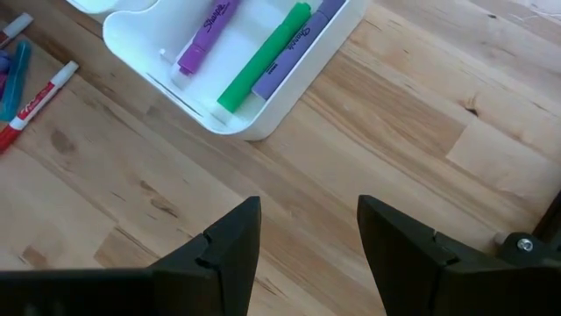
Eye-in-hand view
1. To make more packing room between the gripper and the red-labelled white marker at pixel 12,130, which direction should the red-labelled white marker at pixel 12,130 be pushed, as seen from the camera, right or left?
left
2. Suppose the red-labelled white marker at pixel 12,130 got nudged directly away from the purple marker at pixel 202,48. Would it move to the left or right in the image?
left
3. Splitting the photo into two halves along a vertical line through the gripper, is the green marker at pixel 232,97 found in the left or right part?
left
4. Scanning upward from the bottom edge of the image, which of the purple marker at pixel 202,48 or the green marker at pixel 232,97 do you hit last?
the purple marker
